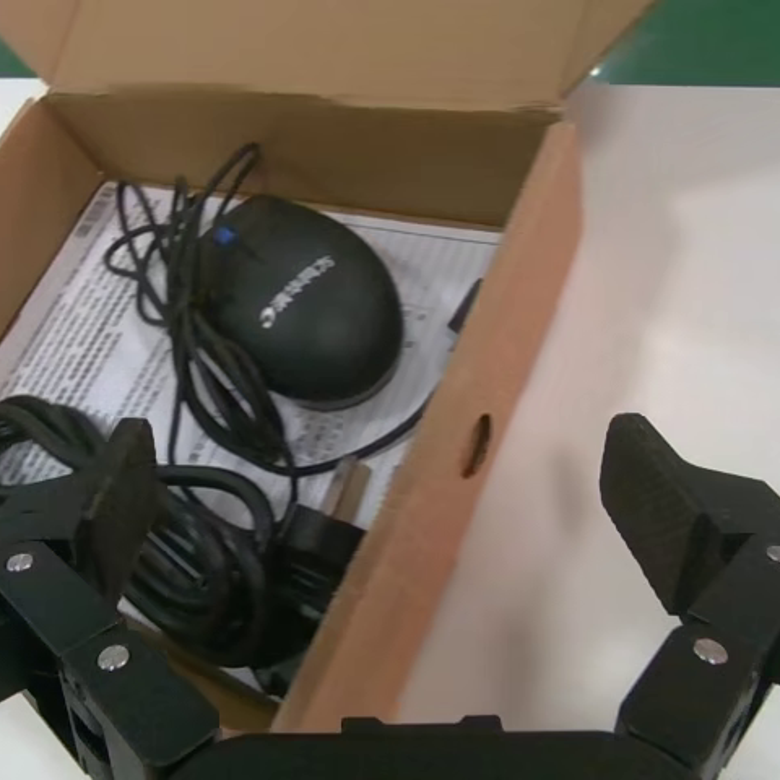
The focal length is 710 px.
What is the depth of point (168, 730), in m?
0.071
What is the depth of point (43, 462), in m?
0.274
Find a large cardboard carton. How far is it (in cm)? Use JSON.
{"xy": [390, 96], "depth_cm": 21.1}
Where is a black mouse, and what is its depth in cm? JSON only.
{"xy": [304, 307], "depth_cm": 20.7}
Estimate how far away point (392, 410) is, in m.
0.222
